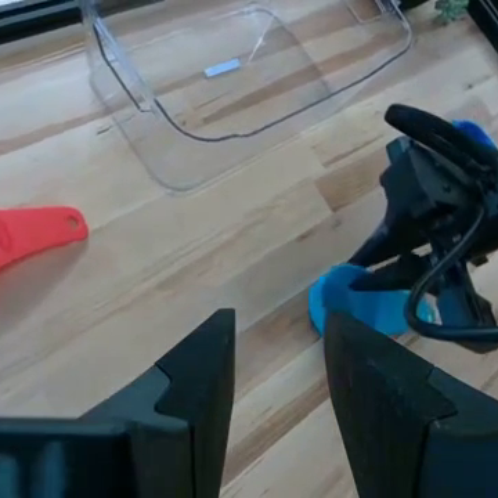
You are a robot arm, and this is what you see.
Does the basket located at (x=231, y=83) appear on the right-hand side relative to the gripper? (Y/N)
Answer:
N.
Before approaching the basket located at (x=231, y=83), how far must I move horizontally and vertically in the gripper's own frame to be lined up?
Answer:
Left by 1.0 in; up by 2.4 in.
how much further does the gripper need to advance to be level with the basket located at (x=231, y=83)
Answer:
15.1 in.
